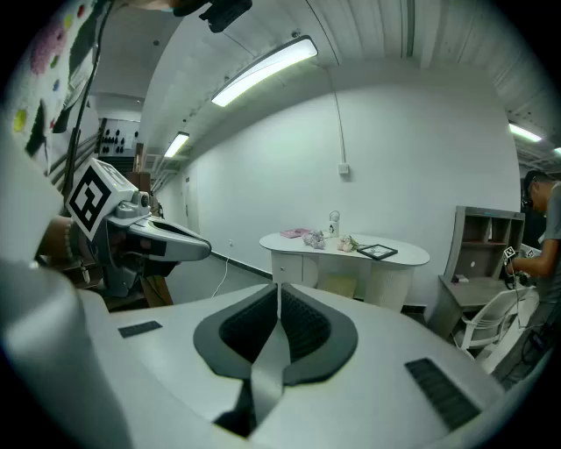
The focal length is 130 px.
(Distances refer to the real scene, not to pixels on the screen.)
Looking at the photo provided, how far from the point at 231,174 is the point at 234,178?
0.10 meters

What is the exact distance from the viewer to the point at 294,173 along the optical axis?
1.35 meters

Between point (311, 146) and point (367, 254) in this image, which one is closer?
point (367, 254)

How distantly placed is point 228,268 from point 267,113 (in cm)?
245.8

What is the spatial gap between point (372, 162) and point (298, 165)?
70.2cm

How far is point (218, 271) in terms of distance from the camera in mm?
2068

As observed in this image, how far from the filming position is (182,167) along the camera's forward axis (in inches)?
134.99

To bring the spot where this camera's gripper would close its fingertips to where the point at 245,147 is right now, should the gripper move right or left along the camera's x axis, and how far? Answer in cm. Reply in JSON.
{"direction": "left", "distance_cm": 51.4}

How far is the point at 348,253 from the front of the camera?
69.6cm

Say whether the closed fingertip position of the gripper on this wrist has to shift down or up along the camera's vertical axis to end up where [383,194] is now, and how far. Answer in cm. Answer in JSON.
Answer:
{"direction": "up", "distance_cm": 27.4}

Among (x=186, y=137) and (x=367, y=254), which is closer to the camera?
(x=367, y=254)

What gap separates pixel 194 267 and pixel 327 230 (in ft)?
8.01

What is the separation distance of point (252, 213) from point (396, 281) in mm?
1669

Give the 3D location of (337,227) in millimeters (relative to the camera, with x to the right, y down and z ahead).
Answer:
(443, 52, 1032)

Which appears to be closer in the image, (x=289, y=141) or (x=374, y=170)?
(x=374, y=170)

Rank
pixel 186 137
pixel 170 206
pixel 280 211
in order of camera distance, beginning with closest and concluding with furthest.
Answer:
pixel 280 211 < pixel 186 137 < pixel 170 206

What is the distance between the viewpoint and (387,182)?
2.929 feet

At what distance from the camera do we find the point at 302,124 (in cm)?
120.7

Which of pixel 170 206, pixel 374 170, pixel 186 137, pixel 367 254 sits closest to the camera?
pixel 367 254

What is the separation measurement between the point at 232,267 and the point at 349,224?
2.03 metres

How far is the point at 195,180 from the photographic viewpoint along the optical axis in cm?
282.9

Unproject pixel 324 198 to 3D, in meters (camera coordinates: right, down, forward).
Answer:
(0.400, -0.214, 1.216)

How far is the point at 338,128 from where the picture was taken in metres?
1.03

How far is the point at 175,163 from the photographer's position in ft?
11.56

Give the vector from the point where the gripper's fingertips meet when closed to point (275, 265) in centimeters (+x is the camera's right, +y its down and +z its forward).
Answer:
(-4.5, 28.0, 86.4)

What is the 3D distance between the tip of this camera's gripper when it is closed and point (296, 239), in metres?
0.94

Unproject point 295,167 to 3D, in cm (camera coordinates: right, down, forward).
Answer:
(14.0, -57.0, 133.3)
